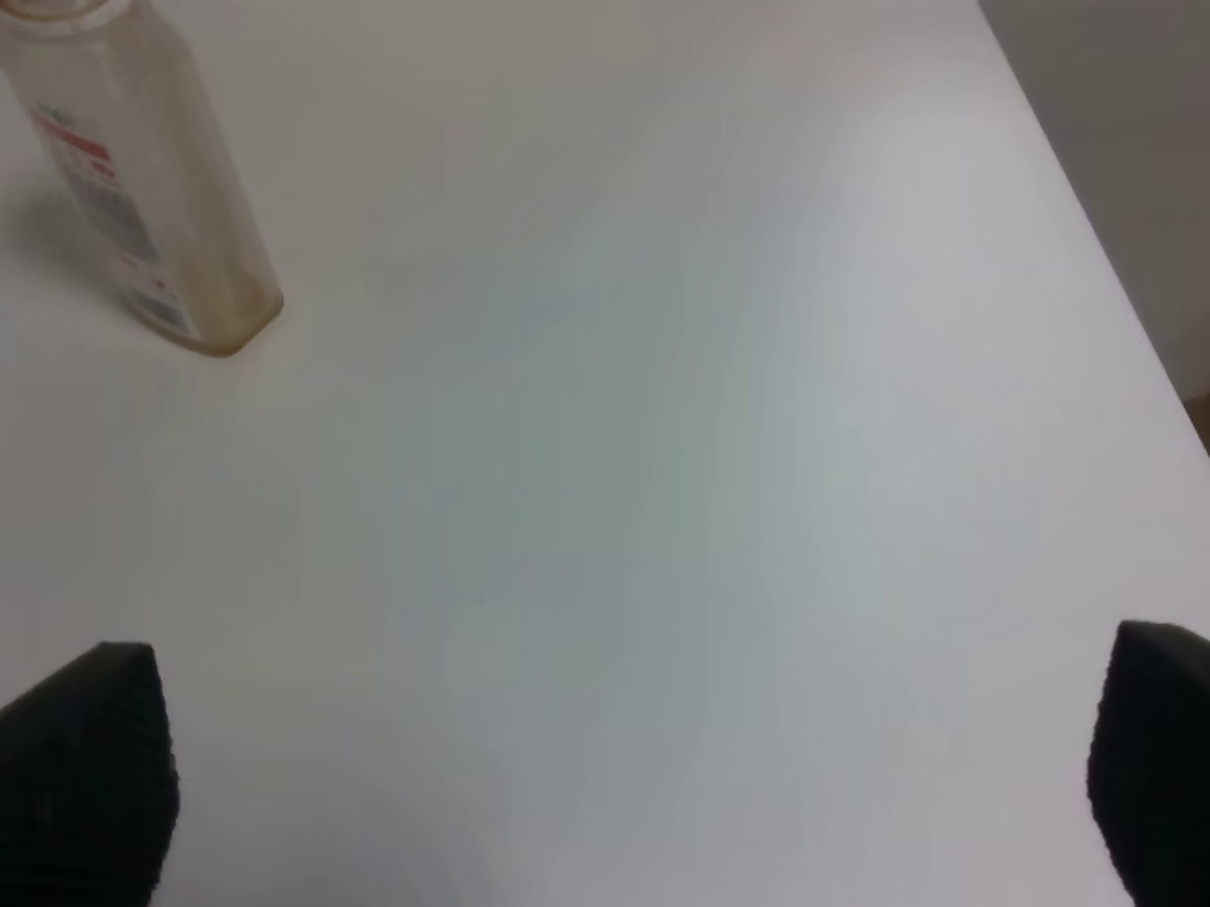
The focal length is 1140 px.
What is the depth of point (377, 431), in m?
0.403
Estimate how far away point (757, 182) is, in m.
0.475
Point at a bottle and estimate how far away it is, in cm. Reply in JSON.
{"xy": [142, 189], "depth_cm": 35.9}
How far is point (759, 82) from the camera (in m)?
0.513
